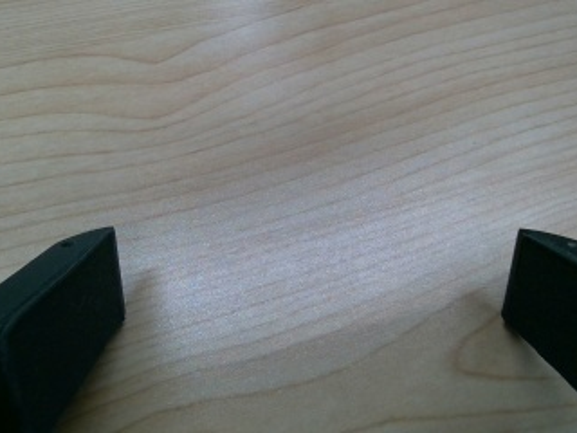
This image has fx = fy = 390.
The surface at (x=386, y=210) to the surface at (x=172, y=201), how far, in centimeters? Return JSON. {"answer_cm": 6.0}
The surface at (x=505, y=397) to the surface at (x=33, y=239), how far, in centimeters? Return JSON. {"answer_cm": 12.5}
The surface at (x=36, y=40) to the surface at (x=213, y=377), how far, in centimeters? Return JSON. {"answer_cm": 13.4}
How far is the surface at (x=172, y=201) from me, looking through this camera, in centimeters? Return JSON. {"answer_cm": 11.0}
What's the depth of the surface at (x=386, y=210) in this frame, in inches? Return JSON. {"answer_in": 4.3}
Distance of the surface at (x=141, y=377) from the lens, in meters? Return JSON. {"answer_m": 0.089}
